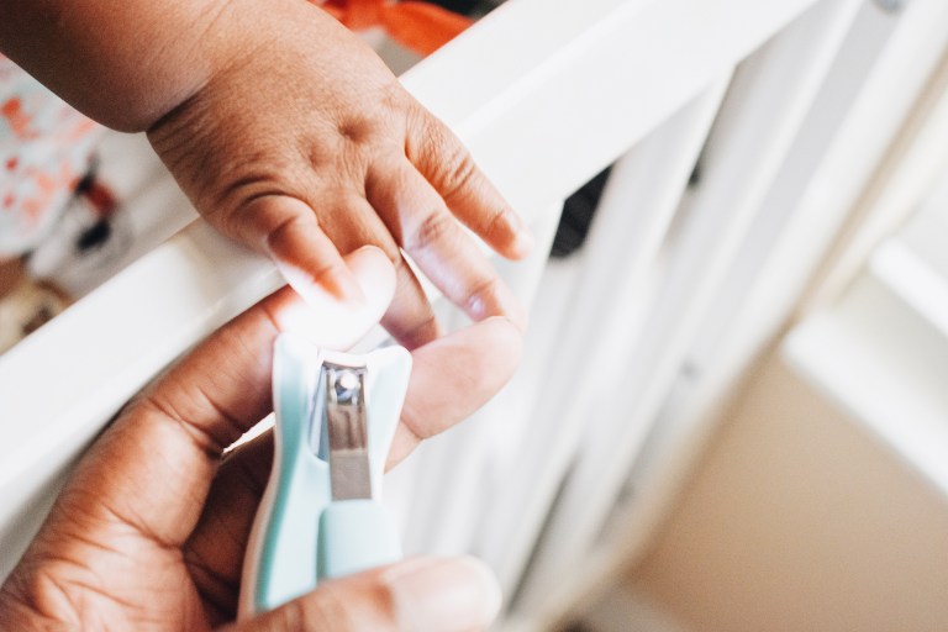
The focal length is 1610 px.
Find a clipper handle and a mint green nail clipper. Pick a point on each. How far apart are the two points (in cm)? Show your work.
Clipper handle: pixel (356, 538), depth ≈ 32.0 cm
Mint green nail clipper: pixel (326, 472), depth ≈ 33.5 cm
Gap across the image ≈ 1.4 cm
Depth gap = 33.5 - 32.0 = 1.5 cm
Total distance = √(gap across the image² + depth gap²) = √(1.4² + 1.5²) = 2.1 cm
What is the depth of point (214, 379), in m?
0.345
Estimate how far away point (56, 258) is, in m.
0.500
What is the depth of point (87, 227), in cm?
50.0
